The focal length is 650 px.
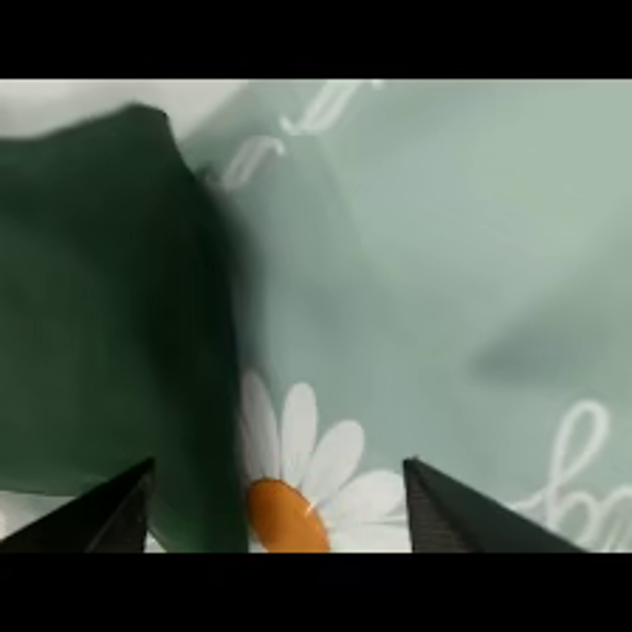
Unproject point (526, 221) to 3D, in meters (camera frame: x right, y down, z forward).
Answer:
(0.059, -0.030, 0.151)

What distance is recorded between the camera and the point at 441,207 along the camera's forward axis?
6.44 inches

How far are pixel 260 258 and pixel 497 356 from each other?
82 mm

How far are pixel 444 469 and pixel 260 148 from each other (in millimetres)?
111

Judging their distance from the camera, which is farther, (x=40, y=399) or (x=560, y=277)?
(x=40, y=399)

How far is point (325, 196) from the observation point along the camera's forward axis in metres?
0.185

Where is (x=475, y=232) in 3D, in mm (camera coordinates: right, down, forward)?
(50, -29, 160)

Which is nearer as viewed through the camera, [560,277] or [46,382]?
[560,277]

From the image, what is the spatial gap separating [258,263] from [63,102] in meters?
0.098

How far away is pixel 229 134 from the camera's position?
0.654ft

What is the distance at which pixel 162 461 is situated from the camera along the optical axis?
0.253m

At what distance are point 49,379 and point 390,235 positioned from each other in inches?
6.18

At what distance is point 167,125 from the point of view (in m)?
0.215

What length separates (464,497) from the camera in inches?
6.42

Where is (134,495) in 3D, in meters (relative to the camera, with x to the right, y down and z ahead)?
(-0.037, 0.038, 0.170)

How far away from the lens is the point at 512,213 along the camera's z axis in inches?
5.99

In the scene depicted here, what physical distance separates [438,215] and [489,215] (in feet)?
0.044

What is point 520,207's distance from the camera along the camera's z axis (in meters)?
0.151

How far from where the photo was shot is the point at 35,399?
0.269 meters

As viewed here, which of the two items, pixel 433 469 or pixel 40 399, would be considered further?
pixel 40 399

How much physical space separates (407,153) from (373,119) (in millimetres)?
13
